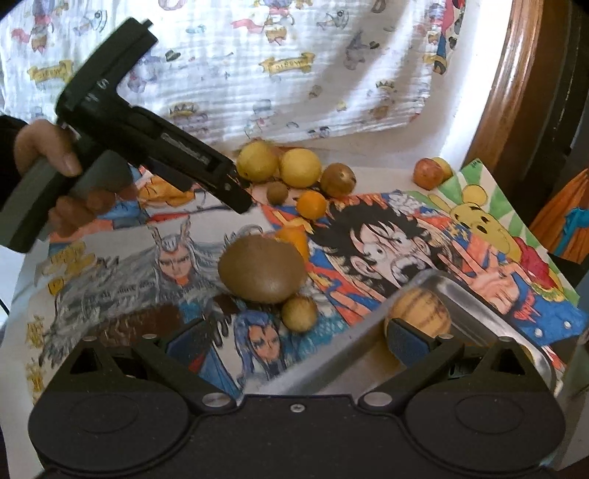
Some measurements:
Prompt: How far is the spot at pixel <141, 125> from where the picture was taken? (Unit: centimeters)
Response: 13.4 cm

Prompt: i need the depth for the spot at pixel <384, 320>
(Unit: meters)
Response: 0.210 m

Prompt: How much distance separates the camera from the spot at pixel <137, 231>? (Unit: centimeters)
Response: 23.9 cm

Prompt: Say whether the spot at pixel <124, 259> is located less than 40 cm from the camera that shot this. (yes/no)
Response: Yes

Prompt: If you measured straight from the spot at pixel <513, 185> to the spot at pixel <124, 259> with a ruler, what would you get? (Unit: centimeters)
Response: 80.0 cm

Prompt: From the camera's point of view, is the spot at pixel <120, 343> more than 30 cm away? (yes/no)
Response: No

